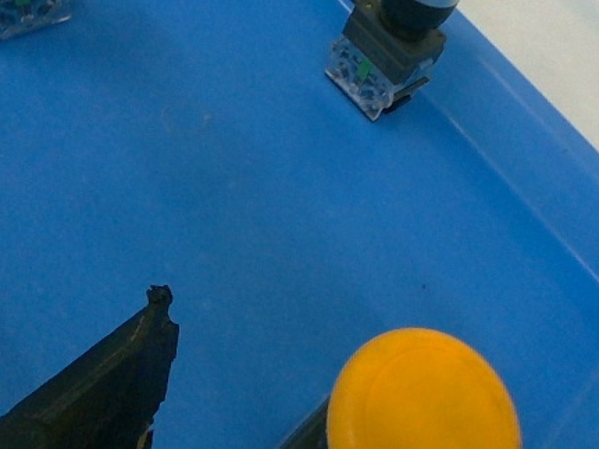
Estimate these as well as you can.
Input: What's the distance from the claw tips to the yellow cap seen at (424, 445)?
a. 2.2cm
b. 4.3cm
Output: a.
